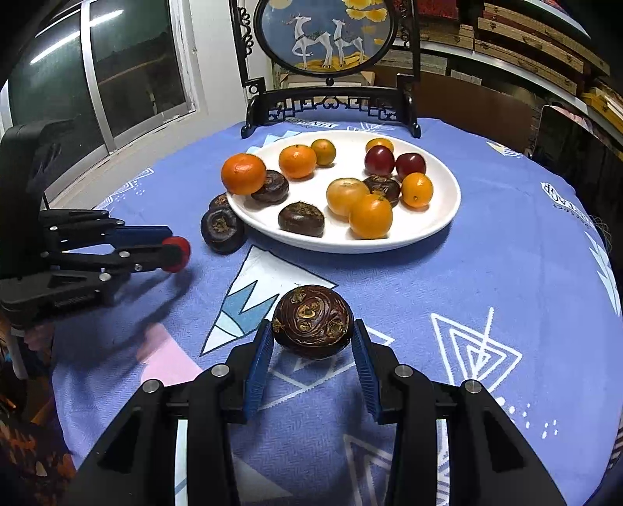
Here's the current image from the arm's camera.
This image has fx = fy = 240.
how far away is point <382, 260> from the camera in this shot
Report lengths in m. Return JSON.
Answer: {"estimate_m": 0.196}
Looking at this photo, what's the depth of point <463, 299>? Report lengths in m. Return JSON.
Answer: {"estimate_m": 0.162}
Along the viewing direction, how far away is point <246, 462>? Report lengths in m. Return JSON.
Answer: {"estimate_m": 0.099}
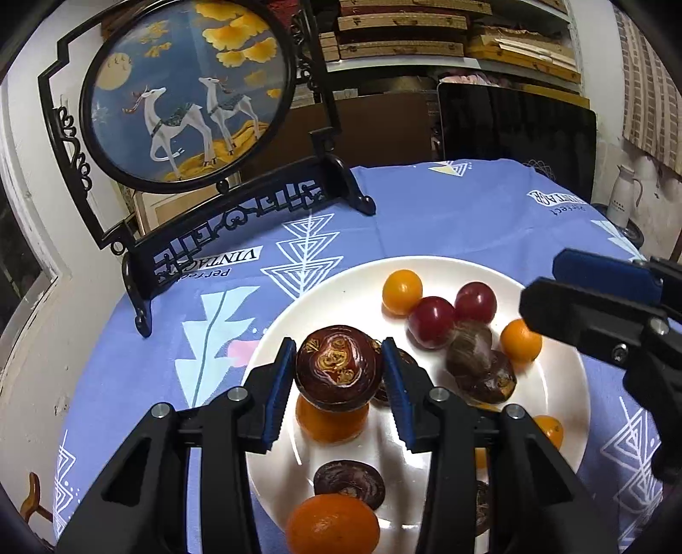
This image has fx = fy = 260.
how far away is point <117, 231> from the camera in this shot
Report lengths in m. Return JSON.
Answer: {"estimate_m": 0.260}
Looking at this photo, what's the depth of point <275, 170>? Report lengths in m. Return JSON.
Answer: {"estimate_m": 0.357}
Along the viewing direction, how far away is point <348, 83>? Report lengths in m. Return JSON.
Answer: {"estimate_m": 0.877}
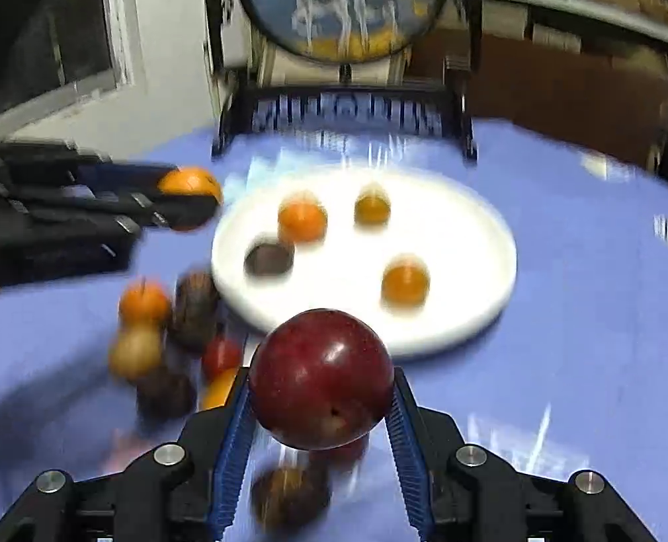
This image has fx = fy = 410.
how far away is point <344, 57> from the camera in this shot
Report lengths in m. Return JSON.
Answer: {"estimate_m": 0.545}
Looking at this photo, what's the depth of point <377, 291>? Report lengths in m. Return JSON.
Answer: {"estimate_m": 0.326}
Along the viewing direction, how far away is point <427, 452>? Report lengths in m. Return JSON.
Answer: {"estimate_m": 0.080}
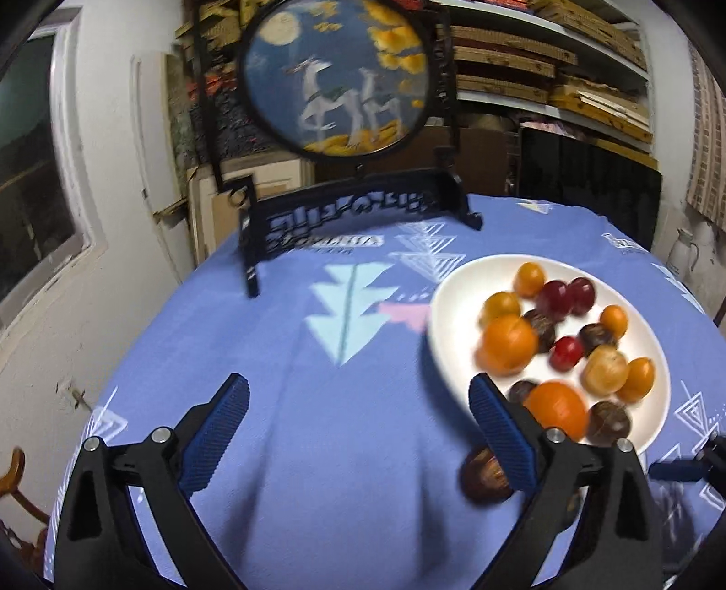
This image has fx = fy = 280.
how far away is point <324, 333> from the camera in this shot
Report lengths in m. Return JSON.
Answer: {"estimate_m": 0.264}
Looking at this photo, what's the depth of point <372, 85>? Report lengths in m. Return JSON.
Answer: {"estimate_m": 0.322}
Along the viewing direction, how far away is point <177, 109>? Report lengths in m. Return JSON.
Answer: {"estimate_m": 0.928}
